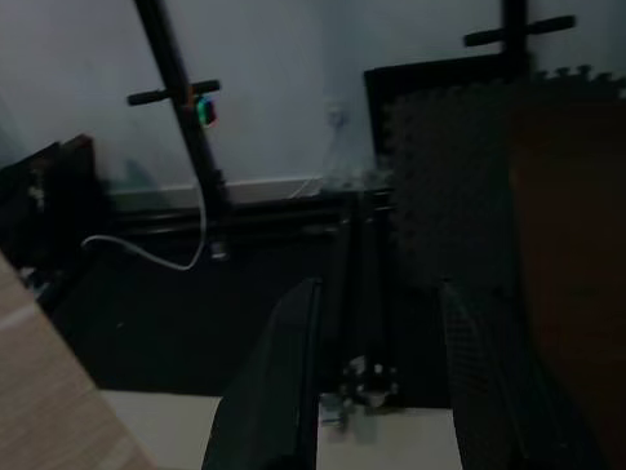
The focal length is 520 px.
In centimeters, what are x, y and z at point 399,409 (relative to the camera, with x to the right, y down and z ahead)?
(16.0, 32.0, 96.0)

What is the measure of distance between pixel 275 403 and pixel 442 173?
115.2cm

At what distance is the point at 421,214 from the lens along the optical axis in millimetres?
1191

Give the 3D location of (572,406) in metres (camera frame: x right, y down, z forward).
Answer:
(0.036, 0.024, 0.072)

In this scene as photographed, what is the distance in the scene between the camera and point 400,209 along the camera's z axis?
1.204 meters

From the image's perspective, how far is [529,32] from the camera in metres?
1.088

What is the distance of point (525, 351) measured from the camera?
7.9 cm

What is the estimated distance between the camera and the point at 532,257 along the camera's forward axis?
40.2cm

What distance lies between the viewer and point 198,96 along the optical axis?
121.4 centimetres

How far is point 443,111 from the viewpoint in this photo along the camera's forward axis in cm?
116.6

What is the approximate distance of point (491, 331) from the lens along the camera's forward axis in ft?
0.271

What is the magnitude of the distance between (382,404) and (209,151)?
2.505 feet

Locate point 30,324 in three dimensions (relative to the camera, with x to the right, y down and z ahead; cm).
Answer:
(-19.6, 6.2, 36.8)

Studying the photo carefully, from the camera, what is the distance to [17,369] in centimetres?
33.0
